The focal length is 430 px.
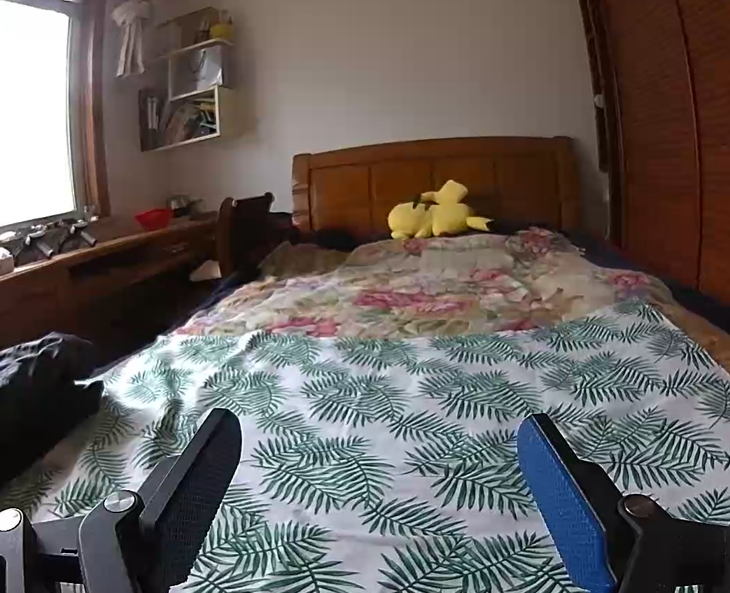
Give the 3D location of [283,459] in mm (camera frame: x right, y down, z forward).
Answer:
(-108, 213, 531)

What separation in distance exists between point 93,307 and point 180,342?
2.186 ft

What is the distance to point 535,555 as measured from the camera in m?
0.31

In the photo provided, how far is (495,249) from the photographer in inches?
65.59

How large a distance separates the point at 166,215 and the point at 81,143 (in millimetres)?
628

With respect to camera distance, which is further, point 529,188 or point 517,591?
point 529,188

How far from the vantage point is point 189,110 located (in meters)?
2.12

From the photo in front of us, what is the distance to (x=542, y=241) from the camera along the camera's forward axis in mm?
1724

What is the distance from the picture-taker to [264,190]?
235.0 cm

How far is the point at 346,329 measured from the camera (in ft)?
3.38

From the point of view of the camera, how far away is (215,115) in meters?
2.06

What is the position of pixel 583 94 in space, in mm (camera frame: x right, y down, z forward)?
(1143, -1069, 1883)

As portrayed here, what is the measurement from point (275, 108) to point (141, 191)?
0.90 m

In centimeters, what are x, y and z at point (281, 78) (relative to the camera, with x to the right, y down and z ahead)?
(-47.7, -122.1, 216.4)

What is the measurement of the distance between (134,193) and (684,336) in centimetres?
248.4

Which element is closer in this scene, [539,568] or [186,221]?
[539,568]

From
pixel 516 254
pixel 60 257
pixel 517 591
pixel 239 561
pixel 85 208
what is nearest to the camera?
pixel 517 591

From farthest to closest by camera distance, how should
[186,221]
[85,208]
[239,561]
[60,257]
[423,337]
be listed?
[186,221] → [85,208] → [60,257] → [423,337] → [239,561]

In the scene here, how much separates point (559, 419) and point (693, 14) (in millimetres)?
1110

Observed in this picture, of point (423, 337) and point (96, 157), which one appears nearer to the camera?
point (423, 337)

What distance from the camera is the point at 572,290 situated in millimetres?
1011

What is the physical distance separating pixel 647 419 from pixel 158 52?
2.81 meters

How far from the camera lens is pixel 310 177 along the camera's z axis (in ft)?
7.24
